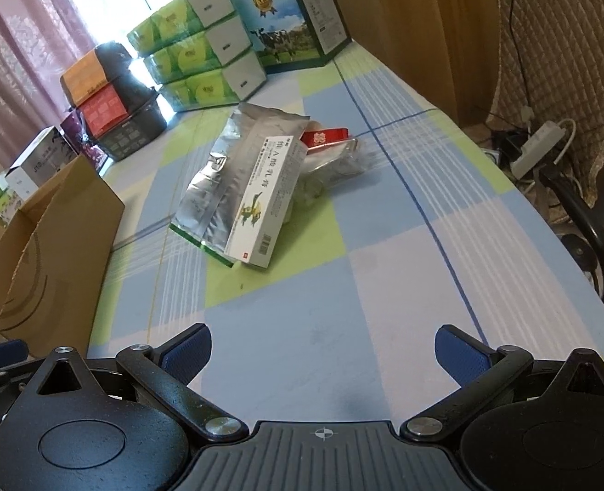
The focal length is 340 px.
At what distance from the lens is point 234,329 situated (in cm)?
29.2

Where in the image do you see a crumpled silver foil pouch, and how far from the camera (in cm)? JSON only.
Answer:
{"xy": [233, 175], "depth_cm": 33.6}

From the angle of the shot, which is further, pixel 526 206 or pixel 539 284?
pixel 526 206

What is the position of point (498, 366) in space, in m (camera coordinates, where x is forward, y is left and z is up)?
(0.073, -0.050, -0.031)

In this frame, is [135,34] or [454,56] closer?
[135,34]

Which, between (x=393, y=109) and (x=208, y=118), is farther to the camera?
(x=208, y=118)

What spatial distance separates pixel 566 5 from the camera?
37.8cm

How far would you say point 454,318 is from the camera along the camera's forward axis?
8.60 inches

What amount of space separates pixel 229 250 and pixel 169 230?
0.163m

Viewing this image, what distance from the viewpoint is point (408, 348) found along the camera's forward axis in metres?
0.221

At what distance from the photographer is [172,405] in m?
0.064

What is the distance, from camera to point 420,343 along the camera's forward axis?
0.718 feet

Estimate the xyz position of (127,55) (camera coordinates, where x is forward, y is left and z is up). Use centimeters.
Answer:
(59.2, 39.0, 41.1)

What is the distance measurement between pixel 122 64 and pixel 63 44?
117.9 centimetres

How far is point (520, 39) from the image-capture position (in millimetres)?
559

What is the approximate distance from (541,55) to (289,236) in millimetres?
691

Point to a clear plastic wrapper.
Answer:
(338,161)

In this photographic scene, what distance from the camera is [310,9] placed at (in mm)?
521

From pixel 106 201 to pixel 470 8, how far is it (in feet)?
3.084
